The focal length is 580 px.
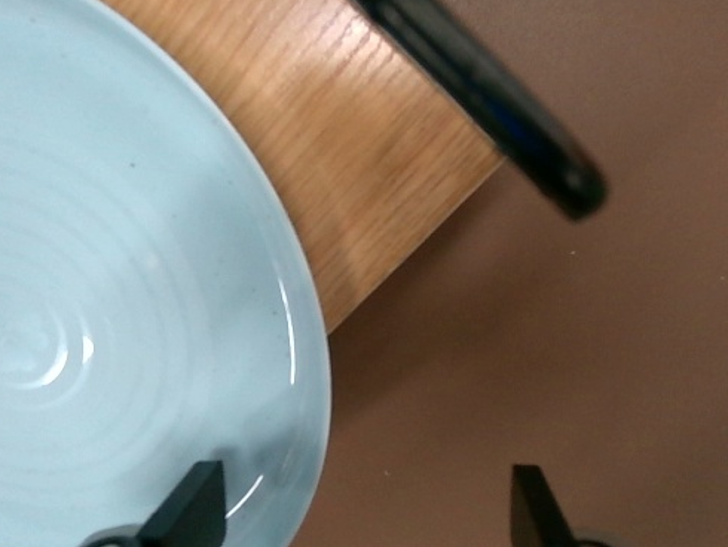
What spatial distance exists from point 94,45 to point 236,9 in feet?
0.107

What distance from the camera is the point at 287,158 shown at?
141 mm

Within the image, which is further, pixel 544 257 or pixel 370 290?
pixel 544 257

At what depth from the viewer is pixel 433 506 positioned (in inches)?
13.65

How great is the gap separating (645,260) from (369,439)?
185 mm

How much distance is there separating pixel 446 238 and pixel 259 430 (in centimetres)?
17.0

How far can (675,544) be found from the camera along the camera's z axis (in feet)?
1.075

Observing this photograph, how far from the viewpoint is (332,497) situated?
0.356m

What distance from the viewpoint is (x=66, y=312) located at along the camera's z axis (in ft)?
0.523

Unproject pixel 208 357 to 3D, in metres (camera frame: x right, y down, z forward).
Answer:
(-0.041, 0.022, 0.157)

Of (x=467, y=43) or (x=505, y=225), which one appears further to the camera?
(x=505, y=225)

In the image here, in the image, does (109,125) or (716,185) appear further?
(716,185)

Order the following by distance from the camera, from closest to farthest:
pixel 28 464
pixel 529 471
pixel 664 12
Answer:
pixel 529 471 < pixel 28 464 < pixel 664 12

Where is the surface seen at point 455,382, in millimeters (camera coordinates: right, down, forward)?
(52, 62, 321)

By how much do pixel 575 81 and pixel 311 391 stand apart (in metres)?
0.206

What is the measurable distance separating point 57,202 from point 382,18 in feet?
0.579

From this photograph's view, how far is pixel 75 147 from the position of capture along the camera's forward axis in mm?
144

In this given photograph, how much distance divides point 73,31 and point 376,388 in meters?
0.242

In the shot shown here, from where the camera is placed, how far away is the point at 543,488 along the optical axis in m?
0.133

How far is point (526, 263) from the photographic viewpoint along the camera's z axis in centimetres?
29.6

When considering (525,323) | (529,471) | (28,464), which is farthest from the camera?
(525,323)

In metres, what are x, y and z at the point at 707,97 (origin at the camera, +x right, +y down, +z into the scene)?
(0.163, -0.084, 0.259)

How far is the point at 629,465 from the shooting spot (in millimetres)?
318
